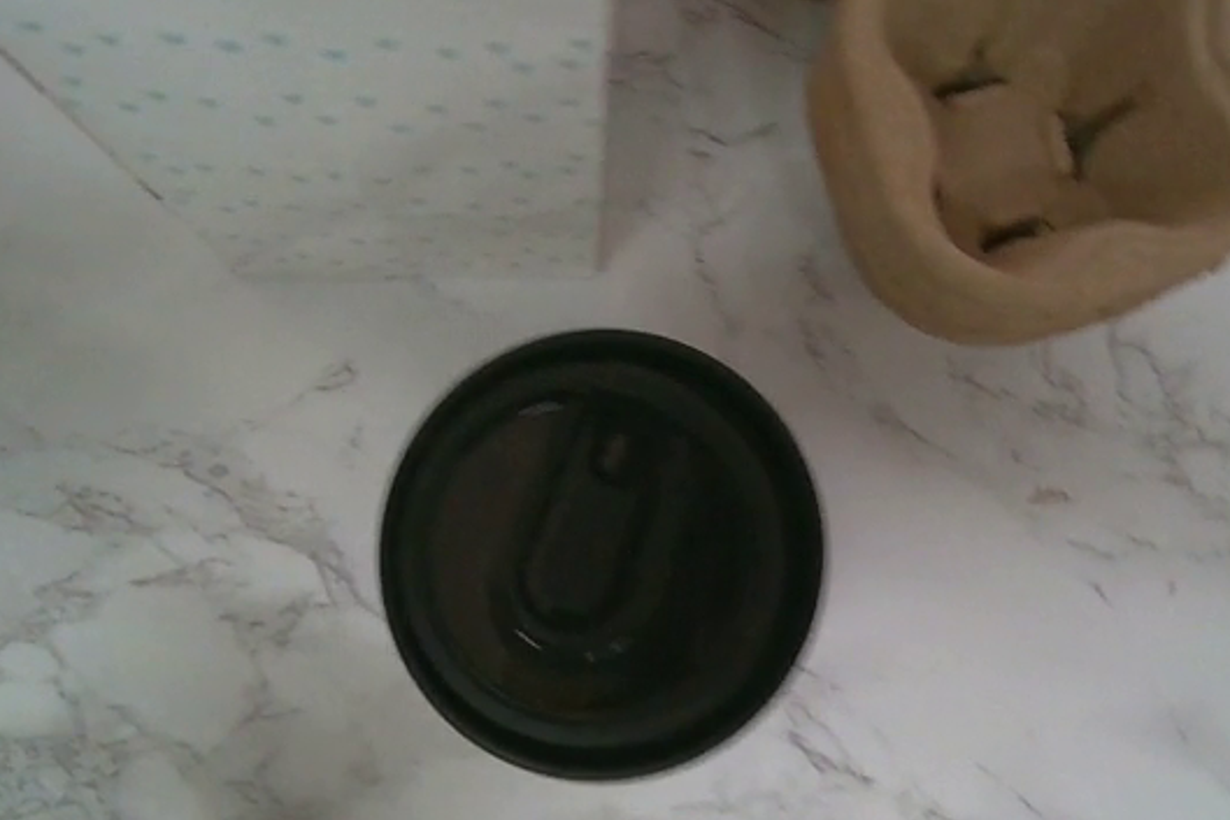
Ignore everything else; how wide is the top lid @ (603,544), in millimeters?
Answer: Approx. 86 millimeters.
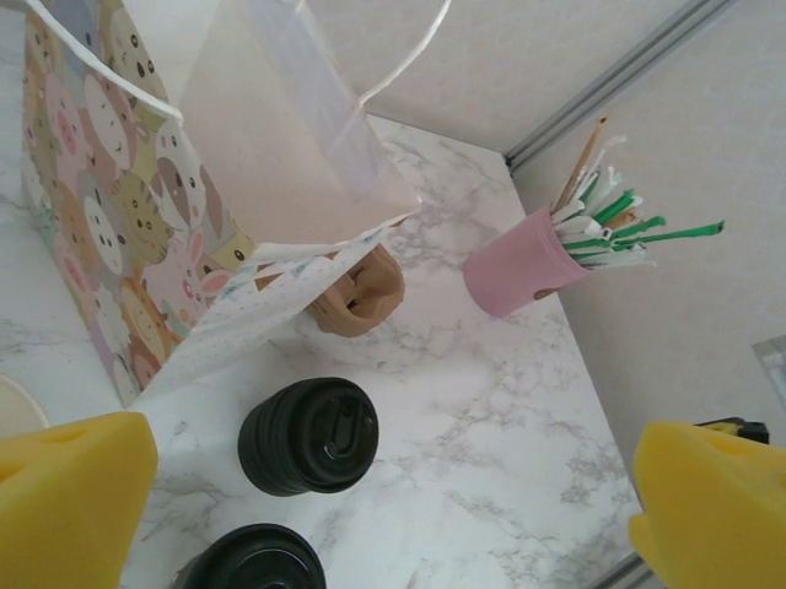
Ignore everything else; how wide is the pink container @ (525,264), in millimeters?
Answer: Approx. 103 millimeters.
